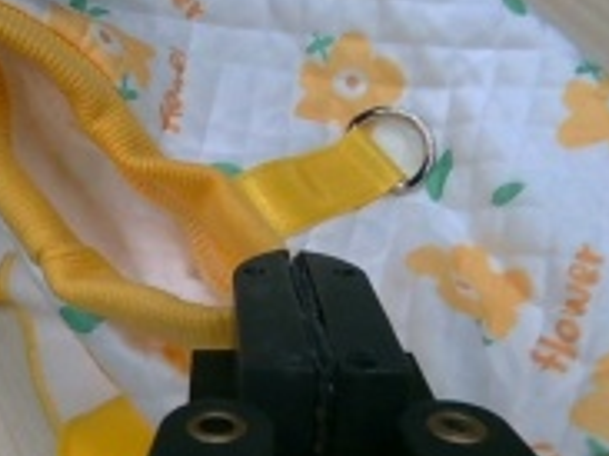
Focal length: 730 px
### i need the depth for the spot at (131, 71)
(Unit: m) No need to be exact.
0.20 metres

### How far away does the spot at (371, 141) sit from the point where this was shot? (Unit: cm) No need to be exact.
19 centimetres

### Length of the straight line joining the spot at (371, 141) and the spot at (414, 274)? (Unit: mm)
40 millimetres

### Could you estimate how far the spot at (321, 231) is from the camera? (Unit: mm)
184 millimetres

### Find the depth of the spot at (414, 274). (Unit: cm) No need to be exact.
18 centimetres

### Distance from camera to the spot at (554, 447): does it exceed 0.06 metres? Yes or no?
yes

